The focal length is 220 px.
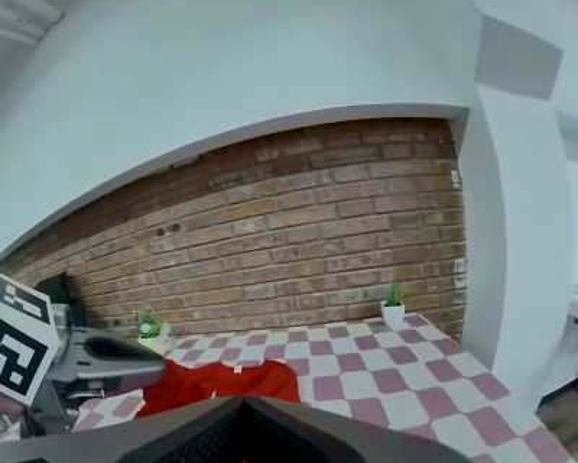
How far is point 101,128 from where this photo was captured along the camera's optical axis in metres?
0.653

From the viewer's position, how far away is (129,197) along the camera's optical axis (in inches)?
30.96

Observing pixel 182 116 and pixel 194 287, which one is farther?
pixel 194 287

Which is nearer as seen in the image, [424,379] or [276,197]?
[424,379]

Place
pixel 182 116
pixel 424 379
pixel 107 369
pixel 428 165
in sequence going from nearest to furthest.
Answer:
pixel 107 369 → pixel 424 379 → pixel 182 116 → pixel 428 165

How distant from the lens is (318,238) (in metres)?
0.757

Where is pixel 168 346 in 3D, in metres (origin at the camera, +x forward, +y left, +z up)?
(0.640, 0.437, -0.406)

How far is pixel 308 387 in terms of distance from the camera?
0.404 m

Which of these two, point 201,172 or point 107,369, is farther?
point 201,172

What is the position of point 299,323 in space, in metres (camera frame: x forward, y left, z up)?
(0.751, -0.047, -0.329)

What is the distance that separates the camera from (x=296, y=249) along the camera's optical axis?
29.87 inches

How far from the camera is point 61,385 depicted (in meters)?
0.088

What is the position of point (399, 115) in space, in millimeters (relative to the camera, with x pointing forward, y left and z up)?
(695, -361, 387)

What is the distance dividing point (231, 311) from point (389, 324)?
1.837 ft

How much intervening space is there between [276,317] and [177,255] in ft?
1.492

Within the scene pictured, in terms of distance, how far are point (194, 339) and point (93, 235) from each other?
2.298 feet

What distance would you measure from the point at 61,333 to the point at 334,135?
84.5 cm

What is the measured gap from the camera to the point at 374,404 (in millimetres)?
327

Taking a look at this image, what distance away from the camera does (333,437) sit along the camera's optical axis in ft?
0.175

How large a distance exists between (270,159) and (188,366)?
72.8 centimetres

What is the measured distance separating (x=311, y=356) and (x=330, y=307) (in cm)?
24.1

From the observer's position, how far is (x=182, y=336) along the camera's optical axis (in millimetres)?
756

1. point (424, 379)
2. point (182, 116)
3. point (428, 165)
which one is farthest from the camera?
point (428, 165)
